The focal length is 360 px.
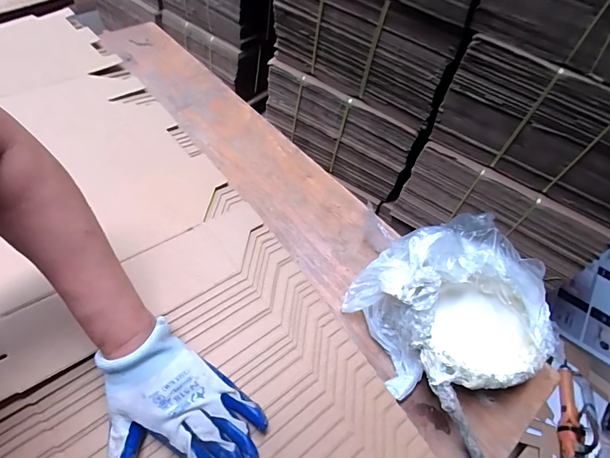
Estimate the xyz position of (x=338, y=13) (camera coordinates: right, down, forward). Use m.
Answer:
(0.083, -0.528, 0.917)

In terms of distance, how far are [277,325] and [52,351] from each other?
0.258m

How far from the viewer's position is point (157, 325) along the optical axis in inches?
15.78

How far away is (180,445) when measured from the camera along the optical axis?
1.228ft

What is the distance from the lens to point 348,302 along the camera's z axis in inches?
21.81

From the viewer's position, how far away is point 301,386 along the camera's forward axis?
0.447 metres

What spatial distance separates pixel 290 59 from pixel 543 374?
990 millimetres

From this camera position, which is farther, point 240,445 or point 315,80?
point 315,80

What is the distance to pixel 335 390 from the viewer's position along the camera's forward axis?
0.453m

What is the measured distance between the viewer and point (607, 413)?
3.536 feet

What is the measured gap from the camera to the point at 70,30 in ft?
2.864

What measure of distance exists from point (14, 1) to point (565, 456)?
1.904 meters

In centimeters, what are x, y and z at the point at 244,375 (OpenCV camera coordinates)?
(-7.3, 17.9, 43.8)

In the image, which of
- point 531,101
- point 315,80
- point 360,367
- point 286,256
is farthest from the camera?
point 315,80

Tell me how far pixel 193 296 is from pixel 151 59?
27.95 inches

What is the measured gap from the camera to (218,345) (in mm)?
446

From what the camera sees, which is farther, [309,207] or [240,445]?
[309,207]

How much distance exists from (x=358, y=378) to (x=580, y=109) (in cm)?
69.9

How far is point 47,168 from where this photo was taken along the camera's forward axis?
0.333 metres

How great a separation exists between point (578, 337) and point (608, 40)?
1.225 metres

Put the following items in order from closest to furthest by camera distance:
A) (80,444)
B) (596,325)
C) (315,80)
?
(80,444) < (315,80) < (596,325)

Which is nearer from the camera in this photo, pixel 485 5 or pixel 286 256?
pixel 286 256

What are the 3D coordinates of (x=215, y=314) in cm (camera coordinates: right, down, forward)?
(-11.4, 11.0, 46.3)
